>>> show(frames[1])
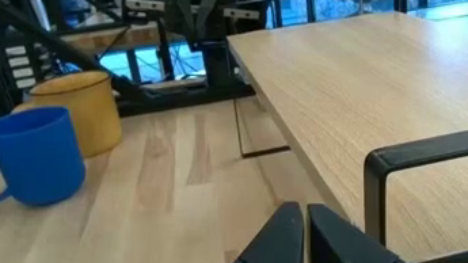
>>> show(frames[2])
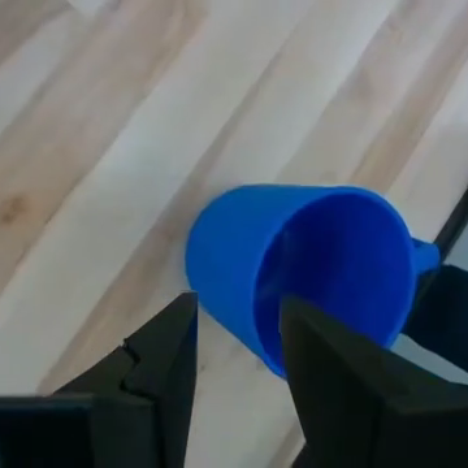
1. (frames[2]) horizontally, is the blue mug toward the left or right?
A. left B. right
B
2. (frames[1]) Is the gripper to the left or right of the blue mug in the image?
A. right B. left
A
